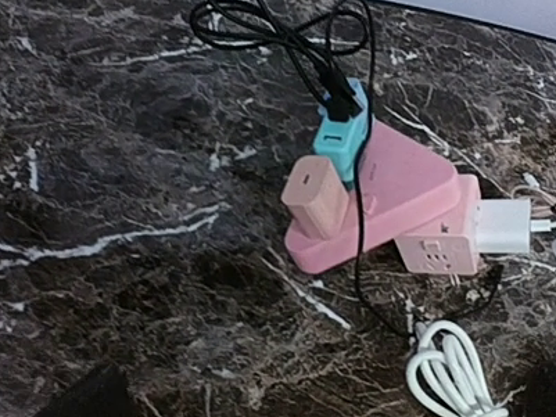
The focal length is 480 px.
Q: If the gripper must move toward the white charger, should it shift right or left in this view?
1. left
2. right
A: 2
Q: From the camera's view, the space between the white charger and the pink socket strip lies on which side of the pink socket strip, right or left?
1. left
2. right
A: 2
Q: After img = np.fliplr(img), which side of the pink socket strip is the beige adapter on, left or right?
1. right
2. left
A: 1
